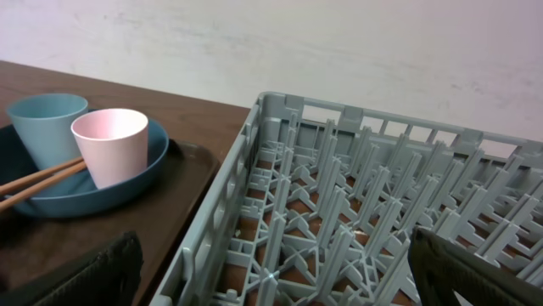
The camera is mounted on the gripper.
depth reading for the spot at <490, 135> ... 40.0 cm
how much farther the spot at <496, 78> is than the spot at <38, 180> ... 22.4 cm
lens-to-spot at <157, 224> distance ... 30.3 cm
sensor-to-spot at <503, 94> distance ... 52.0 cm
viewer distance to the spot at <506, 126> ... 54.6 cm
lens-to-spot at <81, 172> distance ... 34.4 cm
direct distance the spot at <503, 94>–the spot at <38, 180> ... 74.1 cm
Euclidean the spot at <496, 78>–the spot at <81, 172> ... 70.1 cm
